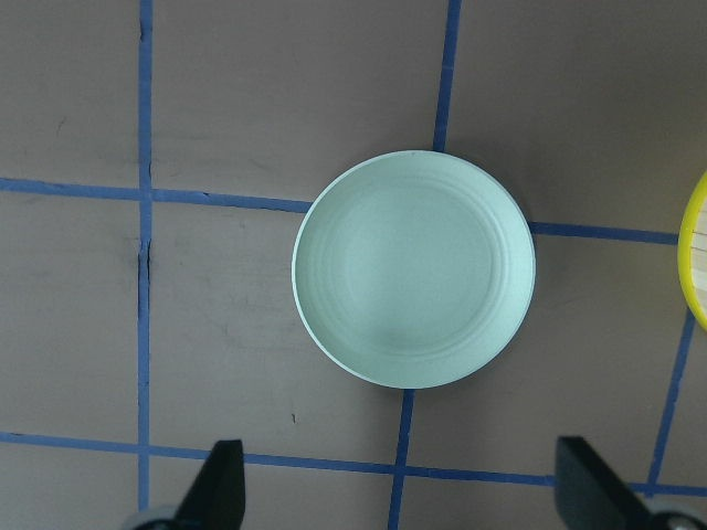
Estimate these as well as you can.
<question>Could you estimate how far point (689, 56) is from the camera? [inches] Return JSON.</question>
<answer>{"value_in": 16.3}</answer>
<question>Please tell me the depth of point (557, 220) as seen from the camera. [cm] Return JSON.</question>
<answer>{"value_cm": 43.9}</answer>
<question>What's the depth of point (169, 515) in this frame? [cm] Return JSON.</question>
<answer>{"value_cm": 49.5}</answer>
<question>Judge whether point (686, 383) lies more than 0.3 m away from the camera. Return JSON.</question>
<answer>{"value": true}</answer>
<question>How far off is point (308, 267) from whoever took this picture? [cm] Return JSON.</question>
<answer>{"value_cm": 43.2}</answer>
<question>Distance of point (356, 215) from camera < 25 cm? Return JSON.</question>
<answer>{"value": false}</answer>
